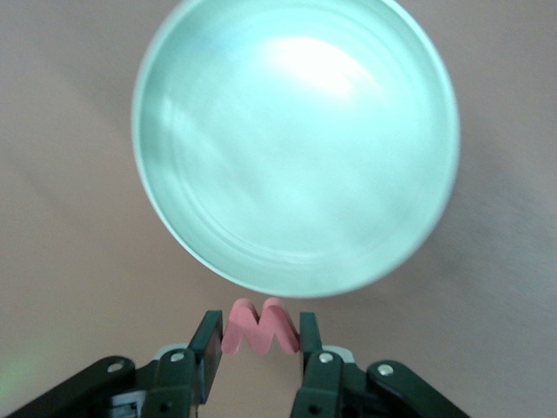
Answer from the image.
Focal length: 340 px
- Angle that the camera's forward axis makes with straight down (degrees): 24
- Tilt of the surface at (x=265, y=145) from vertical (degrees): 89
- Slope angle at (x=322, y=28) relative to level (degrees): 19
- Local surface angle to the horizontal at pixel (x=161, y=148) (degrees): 46
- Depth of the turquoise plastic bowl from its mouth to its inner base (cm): 2.4
